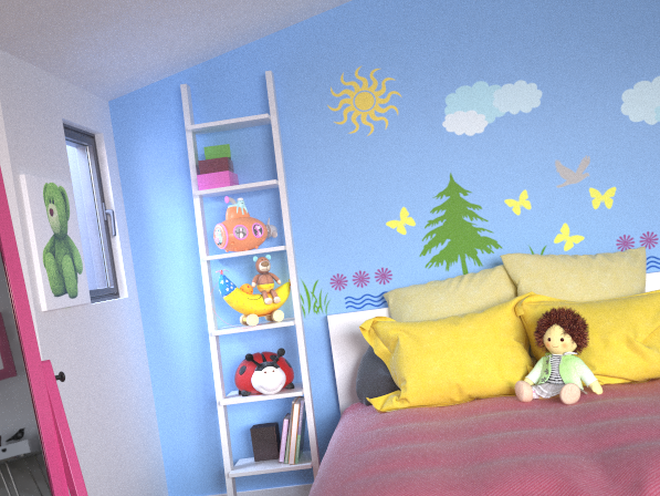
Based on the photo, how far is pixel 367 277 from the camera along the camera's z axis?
422 centimetres

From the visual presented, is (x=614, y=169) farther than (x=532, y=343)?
Yes

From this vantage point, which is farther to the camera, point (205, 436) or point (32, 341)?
point (205, 436)

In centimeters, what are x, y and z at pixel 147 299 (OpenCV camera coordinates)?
(-80, 23, 429)

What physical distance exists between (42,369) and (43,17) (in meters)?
1.14

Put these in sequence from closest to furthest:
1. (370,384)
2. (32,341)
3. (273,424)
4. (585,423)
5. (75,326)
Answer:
(32,341) < (585,423) < (75,326) < (370,384) < (273,424)

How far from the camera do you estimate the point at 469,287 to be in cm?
391

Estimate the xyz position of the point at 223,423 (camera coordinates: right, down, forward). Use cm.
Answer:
(-44, 72, 397)

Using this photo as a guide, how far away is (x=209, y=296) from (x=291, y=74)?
1007mm

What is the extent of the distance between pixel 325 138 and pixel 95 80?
3.20 ft

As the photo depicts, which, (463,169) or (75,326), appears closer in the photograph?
(75,326)

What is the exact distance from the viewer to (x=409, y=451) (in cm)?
279

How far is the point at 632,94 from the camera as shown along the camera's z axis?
4.14m

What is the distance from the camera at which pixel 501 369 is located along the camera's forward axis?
137 inches

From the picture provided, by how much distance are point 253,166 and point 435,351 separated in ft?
4.07

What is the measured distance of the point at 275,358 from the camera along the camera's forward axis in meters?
3.94

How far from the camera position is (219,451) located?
4.27m

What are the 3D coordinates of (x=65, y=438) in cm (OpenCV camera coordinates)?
(-69, 49, 250)

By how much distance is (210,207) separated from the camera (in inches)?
168

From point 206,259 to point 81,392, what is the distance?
85cm

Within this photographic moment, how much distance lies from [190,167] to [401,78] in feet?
3.16

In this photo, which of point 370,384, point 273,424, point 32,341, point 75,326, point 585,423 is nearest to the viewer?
point 32,341

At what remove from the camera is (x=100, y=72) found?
12.6ft
